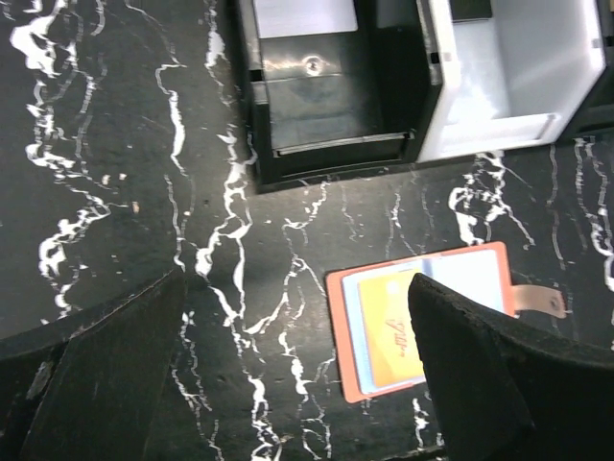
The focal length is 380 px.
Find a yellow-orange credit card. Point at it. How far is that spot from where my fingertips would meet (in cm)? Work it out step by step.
Where the fingertips would meet: pixel (295, 281), depth ≈ 14.9 cm
Yellow-orange credit card: pixel (393, 350), depth ≈ 29.7 cm
Ahead = object depth − fingertip depth = 29.7 − 14.9 = 14.8 cm
Right of the fingertips ≈ 7.6 cm
Down from the fingertips ≈ 7.3 cm
Distance = √(ahead² + right² + down²) = √(14.8² + 7.6² + 7.3²) = 18.2 cm
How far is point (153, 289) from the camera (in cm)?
11.9
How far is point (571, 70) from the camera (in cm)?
26.7
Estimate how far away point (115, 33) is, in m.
0.273
